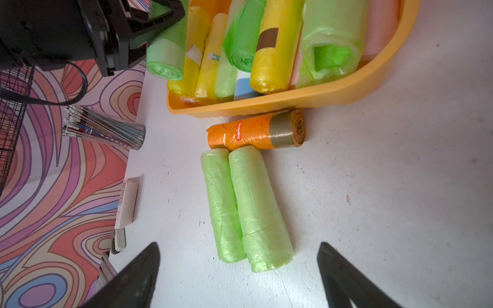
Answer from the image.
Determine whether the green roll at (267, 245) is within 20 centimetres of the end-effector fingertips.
yes
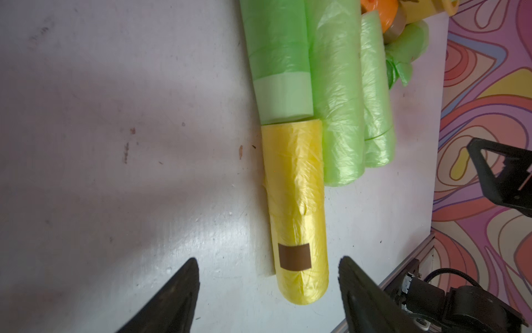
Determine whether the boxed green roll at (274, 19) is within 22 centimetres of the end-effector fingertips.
yes
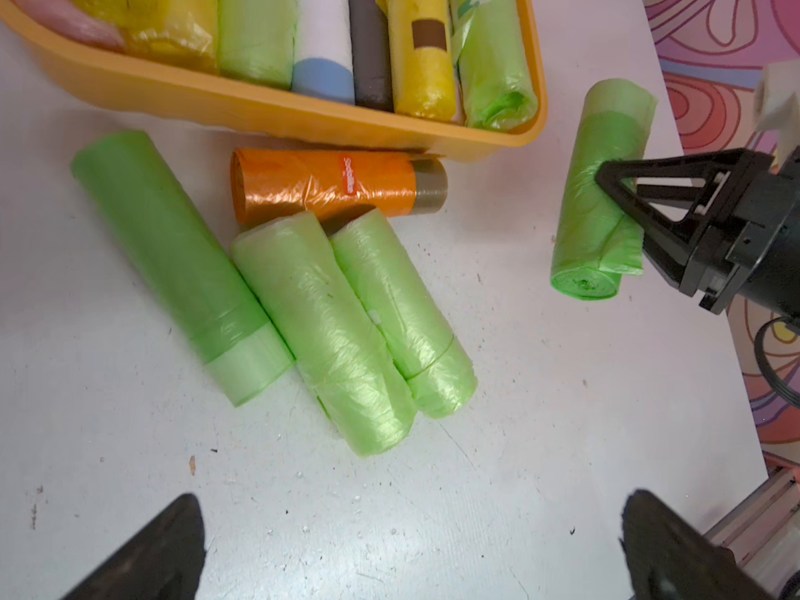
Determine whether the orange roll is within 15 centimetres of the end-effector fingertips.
no
